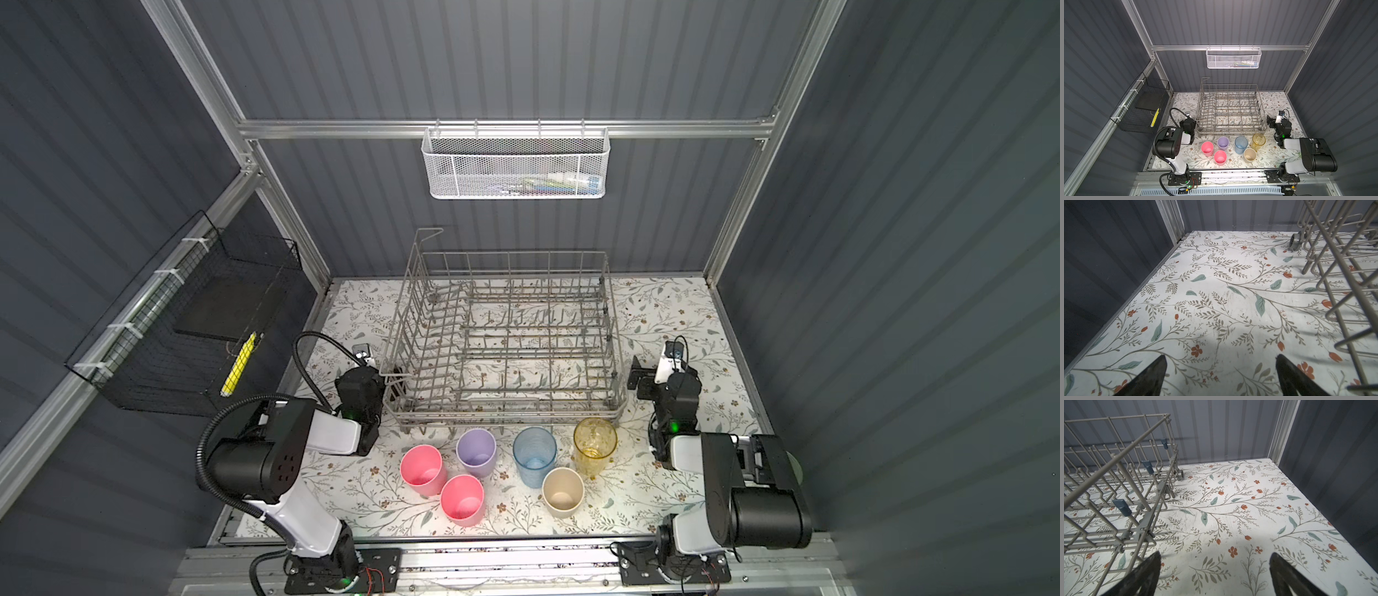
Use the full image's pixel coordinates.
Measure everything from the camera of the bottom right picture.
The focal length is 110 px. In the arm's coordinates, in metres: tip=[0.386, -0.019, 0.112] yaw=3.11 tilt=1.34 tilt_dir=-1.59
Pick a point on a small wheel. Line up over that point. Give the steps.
Small wheel: at (1180, 475)
Going straight down, the gripper lands at: (1218, 590)
Offset right in the picture ≈ -0.113 m
Offset up in the picture ≈ 0.247 m
Picture right, in the arm's axes = (cos(yaw), sin(yaw)) = (cos(3.11), sin(3.11)) = (-1.000, 0.032)
Picture up, in the arm's axes = (-sin(yaw), cos(yaw)) = (-0.032, -1.000)
Move = offset right × picture right + offset up × picture up = -0.113 × (-1.000, 0.032) + 0.247 × (-0.032, -1.000) = (0.105, -0.251) m
New position = tip + move = (0.386, -0.019) + (0.105, -0.251) = (0.491, -0.270) m
Length of the move = √(0.105² + (-0.251)²) = 0.272 m
Already lined up (within 0.02 m)? 0.272 ≥ 0.02, so no
